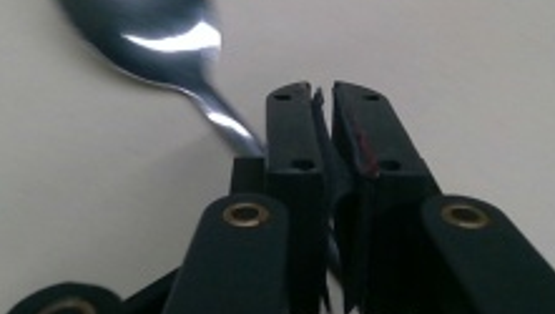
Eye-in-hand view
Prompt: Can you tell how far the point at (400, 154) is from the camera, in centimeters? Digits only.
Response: 8.2

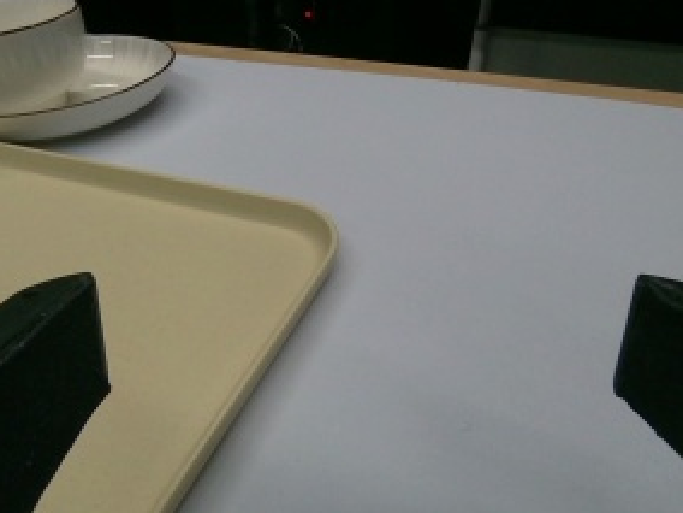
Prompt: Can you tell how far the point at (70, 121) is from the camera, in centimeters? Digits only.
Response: 31.9

